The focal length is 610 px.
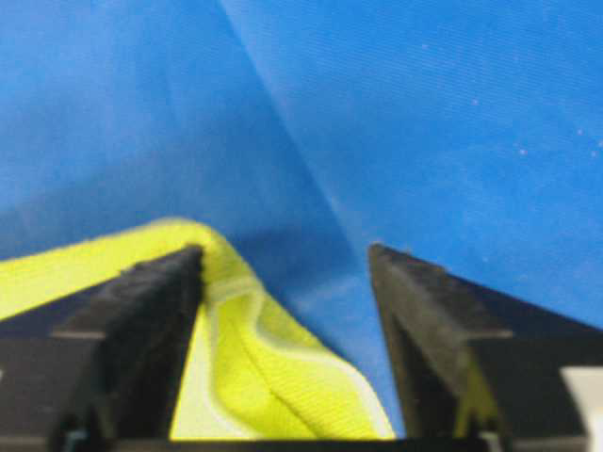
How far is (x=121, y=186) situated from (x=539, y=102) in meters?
0.170

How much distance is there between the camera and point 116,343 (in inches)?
3.76

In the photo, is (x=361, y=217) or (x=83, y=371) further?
(x=361, y=217)

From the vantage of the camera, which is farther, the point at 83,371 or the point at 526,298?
the point at 526,298

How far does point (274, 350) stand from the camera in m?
0.201

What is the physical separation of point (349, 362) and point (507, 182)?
0.095 m

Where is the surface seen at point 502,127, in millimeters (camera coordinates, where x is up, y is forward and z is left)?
(43, 247, -83)

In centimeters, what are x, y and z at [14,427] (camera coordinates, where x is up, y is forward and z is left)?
(-2.4, 7.7, 3.6)

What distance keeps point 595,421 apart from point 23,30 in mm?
237

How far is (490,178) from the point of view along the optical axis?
0.243 meters

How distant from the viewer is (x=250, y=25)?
0.800ft

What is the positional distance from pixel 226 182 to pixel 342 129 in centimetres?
5.0

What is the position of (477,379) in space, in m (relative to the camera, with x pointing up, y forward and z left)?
(-0.021, 0.091, -0.027)

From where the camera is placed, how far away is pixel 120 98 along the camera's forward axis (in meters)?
0.236

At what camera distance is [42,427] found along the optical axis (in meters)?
0.077

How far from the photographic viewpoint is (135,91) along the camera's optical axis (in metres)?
0.237

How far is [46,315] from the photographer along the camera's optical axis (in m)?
0.095

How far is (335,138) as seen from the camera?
0.790ft

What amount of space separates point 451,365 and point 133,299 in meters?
0.055

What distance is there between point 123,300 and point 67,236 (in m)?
0.135
